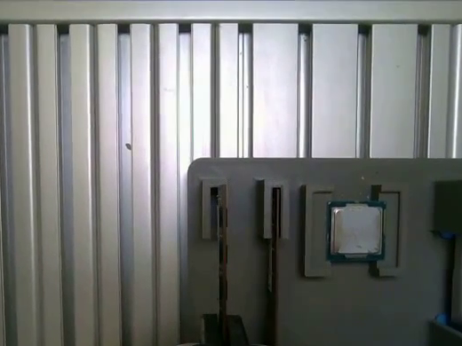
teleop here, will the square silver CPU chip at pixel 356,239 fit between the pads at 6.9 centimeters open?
yes
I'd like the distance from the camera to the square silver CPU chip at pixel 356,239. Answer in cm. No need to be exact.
~21 centimeters
